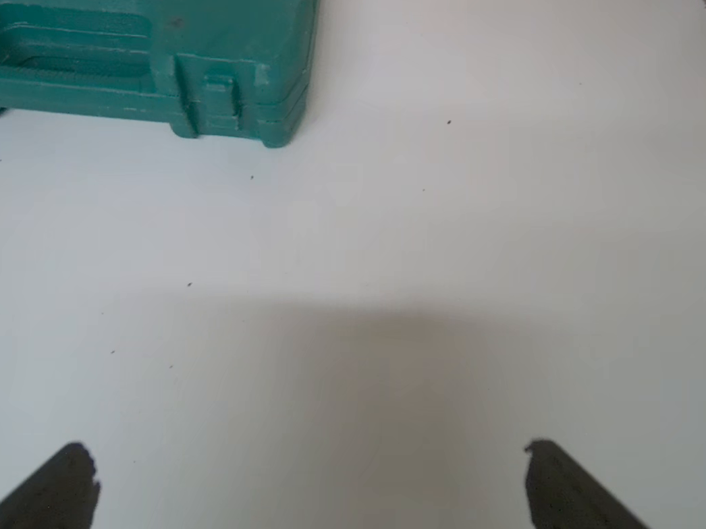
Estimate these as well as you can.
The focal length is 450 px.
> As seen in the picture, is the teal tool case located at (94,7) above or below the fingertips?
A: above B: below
A
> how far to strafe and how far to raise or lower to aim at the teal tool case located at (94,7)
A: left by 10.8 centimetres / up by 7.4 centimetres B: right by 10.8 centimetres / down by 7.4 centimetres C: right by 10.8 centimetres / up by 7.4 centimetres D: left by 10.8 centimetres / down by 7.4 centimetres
A
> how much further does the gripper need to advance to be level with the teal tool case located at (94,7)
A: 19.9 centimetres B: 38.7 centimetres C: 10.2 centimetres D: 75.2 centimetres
A
